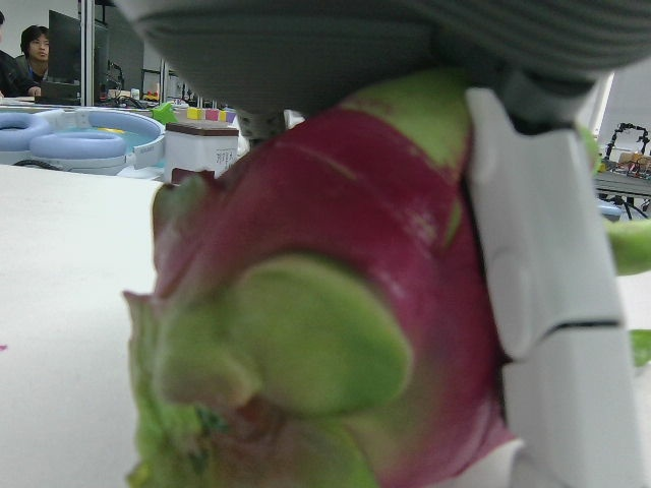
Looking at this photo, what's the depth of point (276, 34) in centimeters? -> 7.7
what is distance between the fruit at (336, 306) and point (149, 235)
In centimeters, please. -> 26.8
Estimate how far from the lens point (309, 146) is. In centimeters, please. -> 7.7
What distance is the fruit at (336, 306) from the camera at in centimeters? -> 7.2
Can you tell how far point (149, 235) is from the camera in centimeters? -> 31.1
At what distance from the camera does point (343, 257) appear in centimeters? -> 7.2
